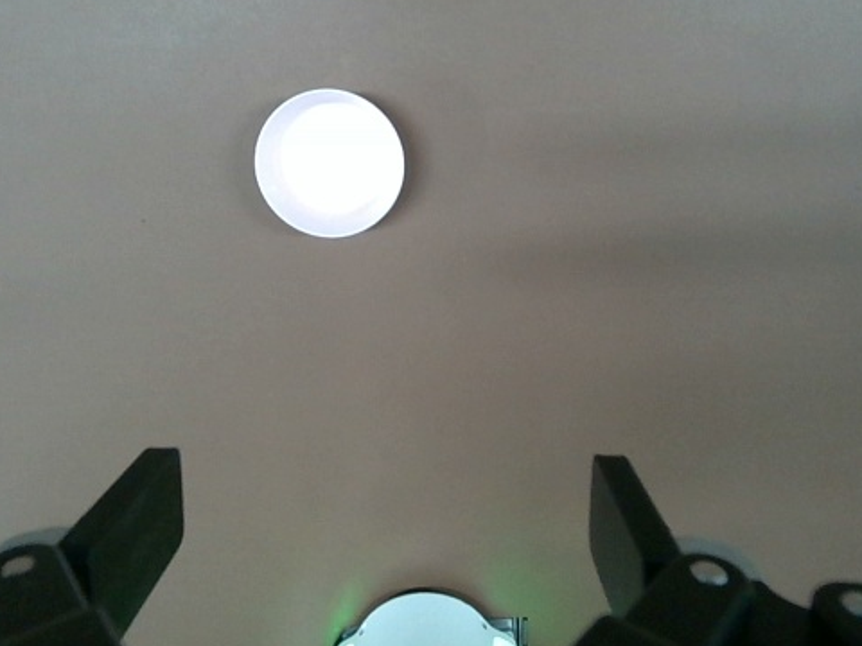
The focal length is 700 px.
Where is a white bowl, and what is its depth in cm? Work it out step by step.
Location: (327, 153)
Endpoints: (255, 164), (403, 164)
Size in the image = 403 − 255 = 148 px
Physical size ≈ 12.1 cm
Depth = focal length × physical size / size in the image = 700 × 12.1 / 148 = 57.2 cm
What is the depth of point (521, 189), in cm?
60.6
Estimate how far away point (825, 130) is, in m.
0.594
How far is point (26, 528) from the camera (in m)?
0.680
